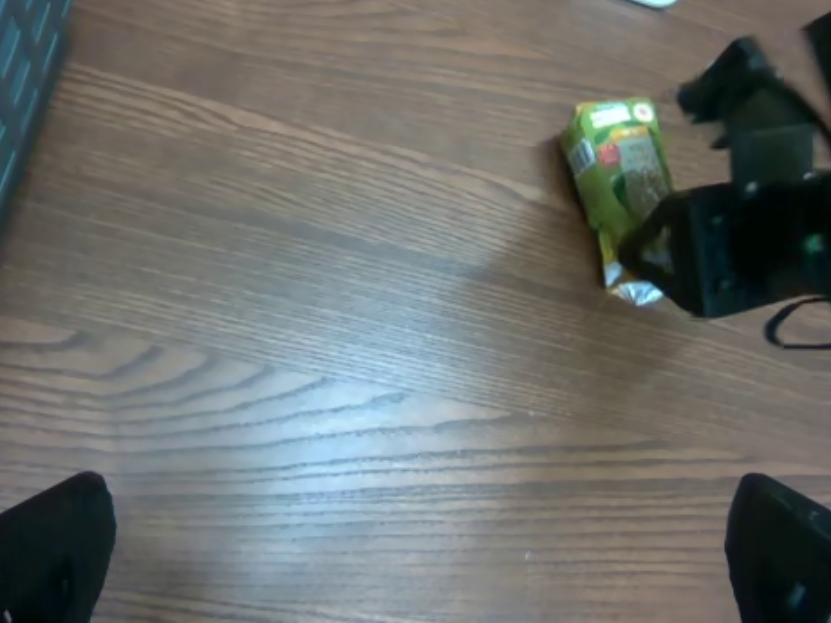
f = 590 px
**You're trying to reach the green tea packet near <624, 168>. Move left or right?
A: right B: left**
A

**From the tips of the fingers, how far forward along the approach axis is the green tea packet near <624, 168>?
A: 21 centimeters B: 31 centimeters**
B

